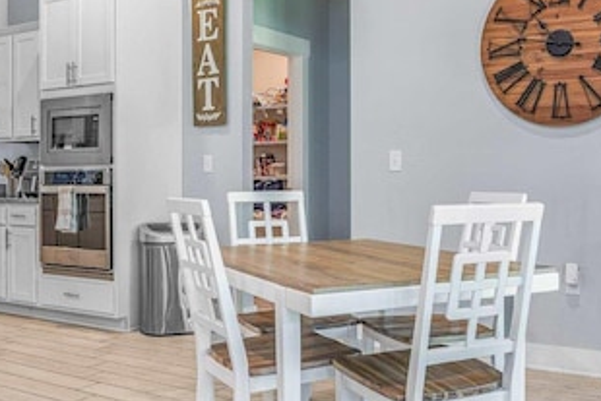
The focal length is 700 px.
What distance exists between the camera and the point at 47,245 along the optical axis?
509cm

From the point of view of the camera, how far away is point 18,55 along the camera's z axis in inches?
220

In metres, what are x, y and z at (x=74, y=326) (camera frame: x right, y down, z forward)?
(-1.57, 0.88, 5.02)

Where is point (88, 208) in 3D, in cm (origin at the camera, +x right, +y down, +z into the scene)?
(-144, 5, 486)

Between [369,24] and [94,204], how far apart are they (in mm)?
2212

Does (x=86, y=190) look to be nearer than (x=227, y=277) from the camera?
No

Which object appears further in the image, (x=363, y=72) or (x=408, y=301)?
(x=363, y=72)

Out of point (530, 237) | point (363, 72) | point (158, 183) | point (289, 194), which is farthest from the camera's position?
point (158, 183)

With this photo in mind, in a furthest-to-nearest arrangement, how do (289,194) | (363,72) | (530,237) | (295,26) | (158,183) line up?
(295,26) > (158,183) > (363,72) > (289,194) > (530,237)

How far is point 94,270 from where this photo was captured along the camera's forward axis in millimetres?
4841

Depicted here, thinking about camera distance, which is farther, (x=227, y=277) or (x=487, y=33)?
(x=487, y=33)

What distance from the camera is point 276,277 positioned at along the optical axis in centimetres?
200

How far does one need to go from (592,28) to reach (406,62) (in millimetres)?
1070

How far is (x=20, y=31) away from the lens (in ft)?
18.4

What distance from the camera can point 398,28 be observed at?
4.09m

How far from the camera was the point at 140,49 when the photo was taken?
4.87m

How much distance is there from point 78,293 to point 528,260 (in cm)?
375

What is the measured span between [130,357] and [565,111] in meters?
2.76

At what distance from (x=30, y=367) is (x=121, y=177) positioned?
4.54ft

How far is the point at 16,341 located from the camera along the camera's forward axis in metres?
4.56

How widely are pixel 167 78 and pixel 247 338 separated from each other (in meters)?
3.02

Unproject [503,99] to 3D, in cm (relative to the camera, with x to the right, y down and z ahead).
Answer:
(111, -55, 372)

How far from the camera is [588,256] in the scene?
11.5ft
